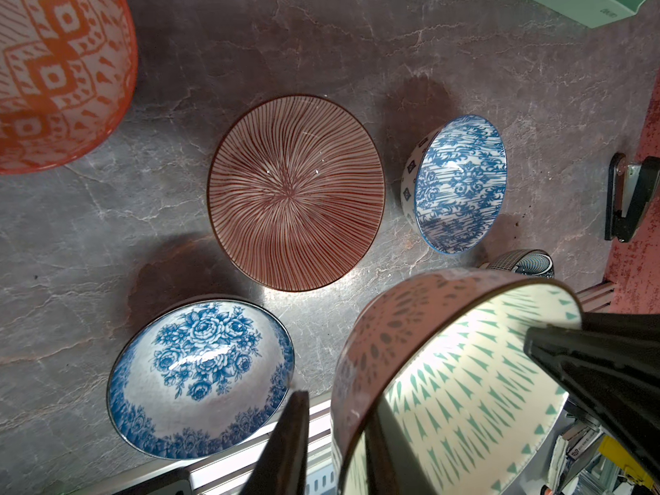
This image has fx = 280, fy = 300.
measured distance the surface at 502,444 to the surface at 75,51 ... 30.4 cm
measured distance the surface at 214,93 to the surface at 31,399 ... 24.1 cm
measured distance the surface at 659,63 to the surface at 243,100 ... 69.0 cm
